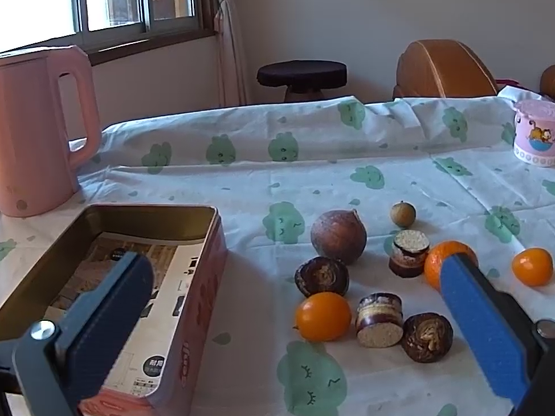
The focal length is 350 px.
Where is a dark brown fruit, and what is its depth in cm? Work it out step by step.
Location: (322, 274)
Edges: (294, 277), (348, 275)
Size in pixels = √((348 − 294)² + (277 − 275)²) = 54 px
Real size ≈ 4.2 cm
Depth = focal length × real size / size in pixels = 350 × 4.2 / 54 = 27.2 cm
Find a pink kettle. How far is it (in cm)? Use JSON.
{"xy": [31, 158], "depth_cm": 36.4}
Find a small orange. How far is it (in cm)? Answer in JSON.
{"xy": [325, 315], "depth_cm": 21.6}
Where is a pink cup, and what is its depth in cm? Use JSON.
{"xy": [540, 122], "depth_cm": 42.7}
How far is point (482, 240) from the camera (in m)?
0.307
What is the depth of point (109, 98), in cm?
143.3
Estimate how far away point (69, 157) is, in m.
0.425
